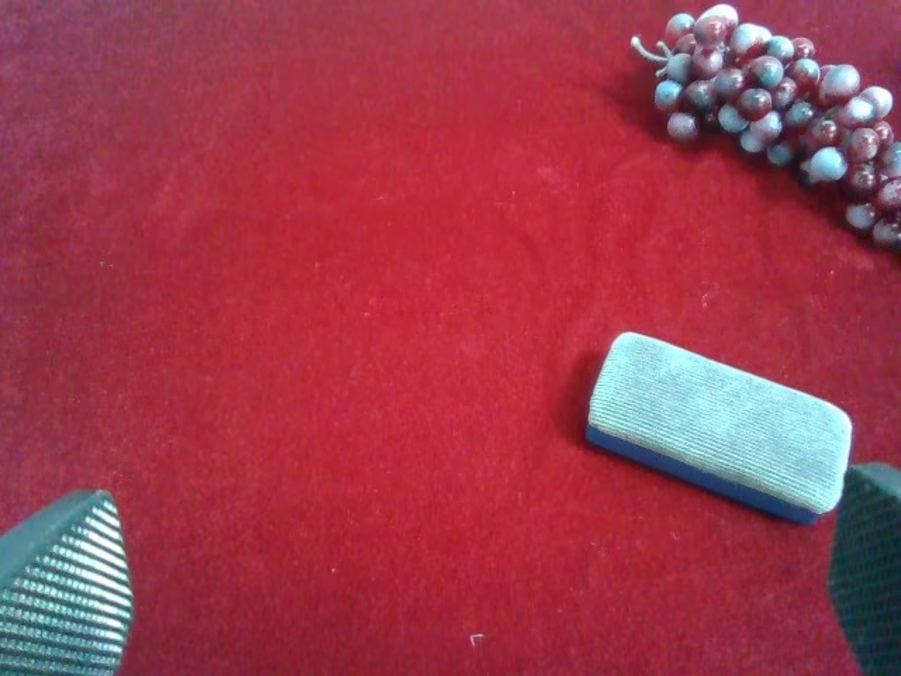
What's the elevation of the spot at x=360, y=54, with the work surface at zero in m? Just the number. 0.00
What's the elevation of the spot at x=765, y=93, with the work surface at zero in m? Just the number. 0.05
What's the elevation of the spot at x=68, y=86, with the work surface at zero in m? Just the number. 0.00
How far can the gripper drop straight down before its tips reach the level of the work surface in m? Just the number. 0.25
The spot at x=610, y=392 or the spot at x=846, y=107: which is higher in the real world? spot at x=846, y=107
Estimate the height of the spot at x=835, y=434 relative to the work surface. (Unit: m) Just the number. 0.03
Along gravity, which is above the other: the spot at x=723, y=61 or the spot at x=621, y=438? spot at x=723, y=61
